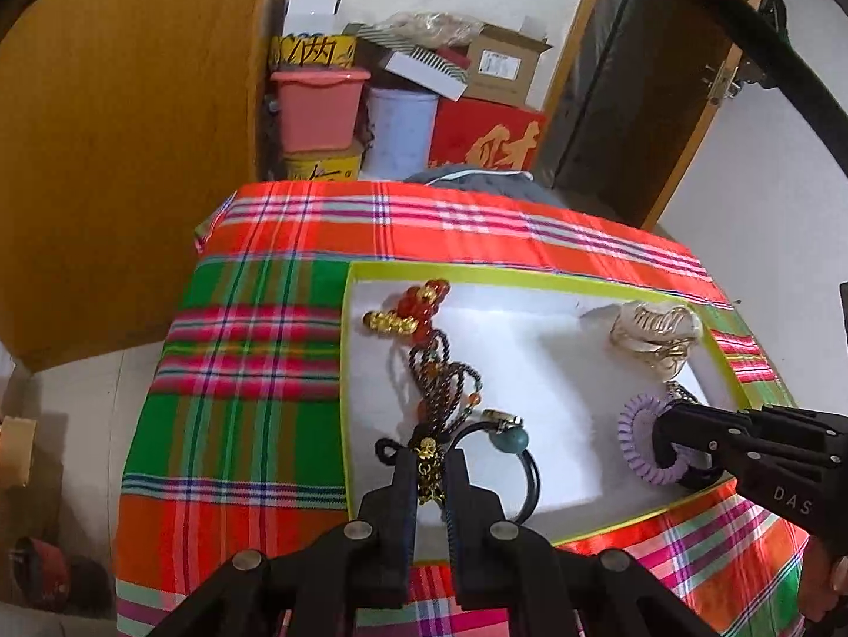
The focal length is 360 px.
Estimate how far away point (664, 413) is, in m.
0.17
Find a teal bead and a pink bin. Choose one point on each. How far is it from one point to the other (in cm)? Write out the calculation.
Teal bead: pixel (513, 441), depth: about 16.3 cm
Pink bin: pixel (317, 100), depth: about 59.7 cm
Difference across the image: about 66.6 cm
Depth difference = 59.7 - 16.3 = 43.4 cm
Total distance = sqrt(difference across the image^2 + depth difference^2) = sqrt(66.6^2 + 43.4^2) = 79.5 cm
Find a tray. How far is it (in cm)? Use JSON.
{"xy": [533, 332], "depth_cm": 22.5}
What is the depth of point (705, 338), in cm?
23.7
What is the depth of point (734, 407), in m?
0.20
